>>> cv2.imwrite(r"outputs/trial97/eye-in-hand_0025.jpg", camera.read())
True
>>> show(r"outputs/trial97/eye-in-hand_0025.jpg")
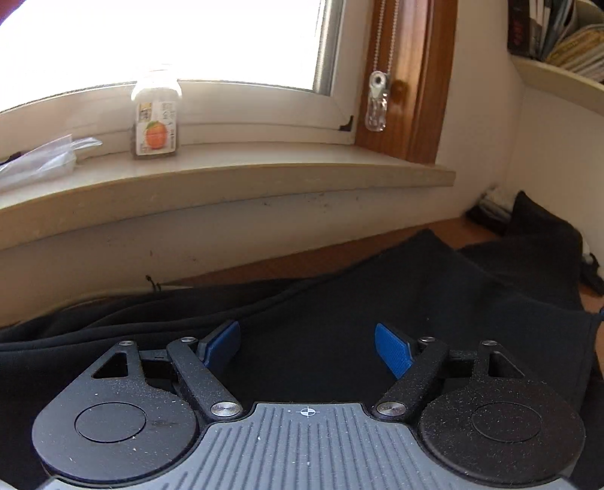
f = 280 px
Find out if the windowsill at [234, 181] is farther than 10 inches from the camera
No.
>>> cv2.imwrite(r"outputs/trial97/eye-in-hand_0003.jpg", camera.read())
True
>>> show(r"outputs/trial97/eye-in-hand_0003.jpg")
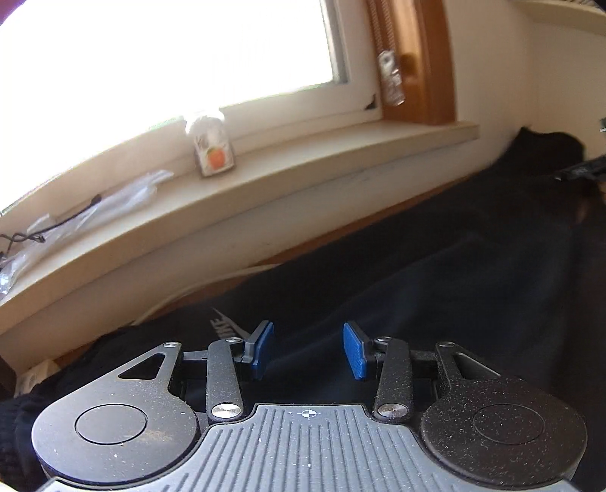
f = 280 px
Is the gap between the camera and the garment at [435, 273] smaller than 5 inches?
No.
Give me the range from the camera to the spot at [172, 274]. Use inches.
Its depth is about 11.0 inches.
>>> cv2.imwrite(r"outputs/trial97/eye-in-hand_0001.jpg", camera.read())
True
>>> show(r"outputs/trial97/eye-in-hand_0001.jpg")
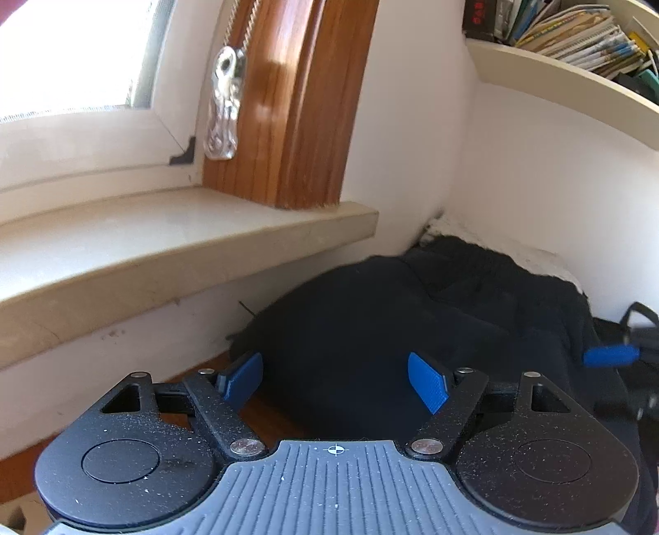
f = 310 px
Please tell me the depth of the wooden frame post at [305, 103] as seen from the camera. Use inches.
It's 7.7 inches away.
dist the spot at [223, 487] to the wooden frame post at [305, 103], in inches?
Roughly 8.8 inches in a straight line.
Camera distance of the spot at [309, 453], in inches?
About 2.4 inches.
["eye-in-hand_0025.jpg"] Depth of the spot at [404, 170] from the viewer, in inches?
Close to 12.7 inches.
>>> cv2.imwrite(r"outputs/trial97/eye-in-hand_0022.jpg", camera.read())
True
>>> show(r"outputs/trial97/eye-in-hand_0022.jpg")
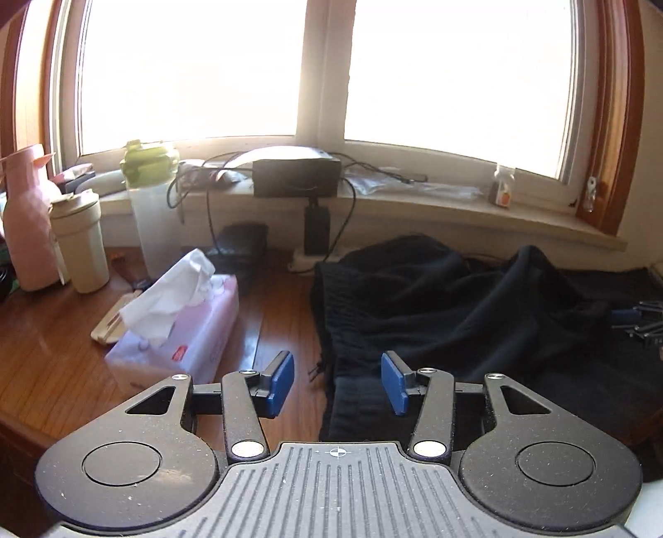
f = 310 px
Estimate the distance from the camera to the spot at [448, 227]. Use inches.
Roughly 20.9 inches.
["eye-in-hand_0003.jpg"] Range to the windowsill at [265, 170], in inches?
Approximately 10.7 inches.
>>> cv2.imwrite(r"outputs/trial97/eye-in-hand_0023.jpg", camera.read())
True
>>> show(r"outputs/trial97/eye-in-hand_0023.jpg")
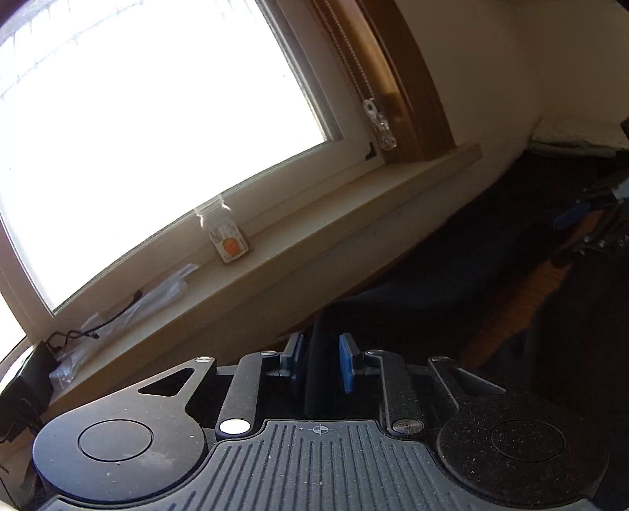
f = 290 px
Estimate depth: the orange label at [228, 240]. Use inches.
Somewhere near 13.7 inches.
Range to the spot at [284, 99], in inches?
Depth: 17.1 inches.
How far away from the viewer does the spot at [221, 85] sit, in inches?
The camera is 15.2 inches from the spot at [221, 85].
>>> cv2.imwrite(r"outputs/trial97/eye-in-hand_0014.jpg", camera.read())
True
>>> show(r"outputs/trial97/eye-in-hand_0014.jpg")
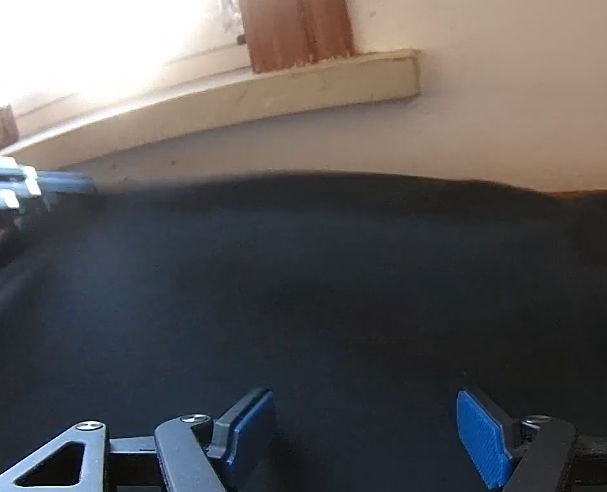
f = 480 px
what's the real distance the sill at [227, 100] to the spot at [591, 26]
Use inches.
It comes to 10.5 inches.
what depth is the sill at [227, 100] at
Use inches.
Looks like 12.5 inches.
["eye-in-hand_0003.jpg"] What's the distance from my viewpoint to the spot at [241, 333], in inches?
9.2 inches or so.
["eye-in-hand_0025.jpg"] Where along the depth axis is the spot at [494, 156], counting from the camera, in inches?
I'd estimate 23.3 inches.
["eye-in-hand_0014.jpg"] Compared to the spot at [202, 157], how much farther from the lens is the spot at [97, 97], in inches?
By about 3.4 inches.
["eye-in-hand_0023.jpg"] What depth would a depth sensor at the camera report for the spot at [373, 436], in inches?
I'd estimate 2.2 inches.
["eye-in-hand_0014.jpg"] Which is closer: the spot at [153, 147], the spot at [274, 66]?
The spot at [274, 66] is in front.
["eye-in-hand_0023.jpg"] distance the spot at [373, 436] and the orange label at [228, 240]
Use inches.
12.8 inches or so.
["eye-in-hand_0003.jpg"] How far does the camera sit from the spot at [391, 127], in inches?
The spot at [391, 127] sits about 15.0 inches away.
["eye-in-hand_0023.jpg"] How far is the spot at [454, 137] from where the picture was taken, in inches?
I'd say 16.9 inches.
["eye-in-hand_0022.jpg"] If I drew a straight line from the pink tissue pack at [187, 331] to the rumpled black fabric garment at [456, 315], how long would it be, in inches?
Roughly 11.7 inches in a straight line.
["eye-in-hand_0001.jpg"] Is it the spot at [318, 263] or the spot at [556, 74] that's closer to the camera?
The spot at [318, 263] is closer.
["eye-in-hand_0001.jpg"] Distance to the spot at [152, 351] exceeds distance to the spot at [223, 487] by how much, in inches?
Looks like 5.0 inches.
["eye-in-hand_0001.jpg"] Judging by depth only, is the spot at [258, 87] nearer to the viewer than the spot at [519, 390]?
No.
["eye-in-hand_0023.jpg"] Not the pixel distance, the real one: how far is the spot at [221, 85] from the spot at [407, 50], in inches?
Best guess: 11.8 inches.
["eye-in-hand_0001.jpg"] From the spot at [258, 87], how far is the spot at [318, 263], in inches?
Just about 7.1 inches.
